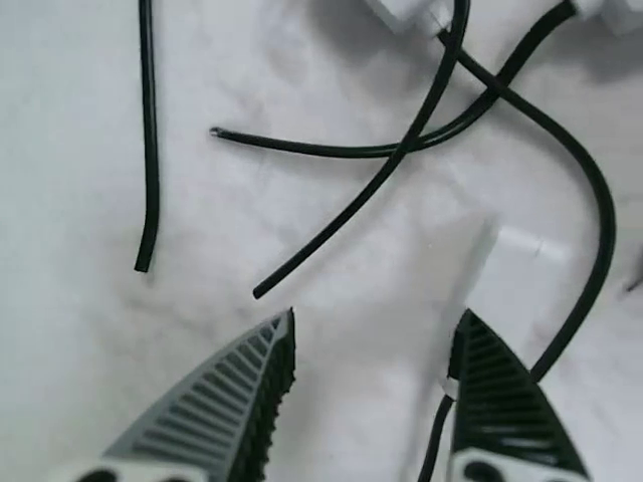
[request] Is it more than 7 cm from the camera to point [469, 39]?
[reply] Yes
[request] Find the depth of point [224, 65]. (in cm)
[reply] Approximately 16.5 cm
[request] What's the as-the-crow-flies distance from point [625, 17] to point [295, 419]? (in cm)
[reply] Approximately 16.3 cm
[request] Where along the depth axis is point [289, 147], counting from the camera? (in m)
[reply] Approximately 0.156 m
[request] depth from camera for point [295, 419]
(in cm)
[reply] Approximately 17.1 cm
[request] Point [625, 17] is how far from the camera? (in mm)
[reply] Approximately 116 mm
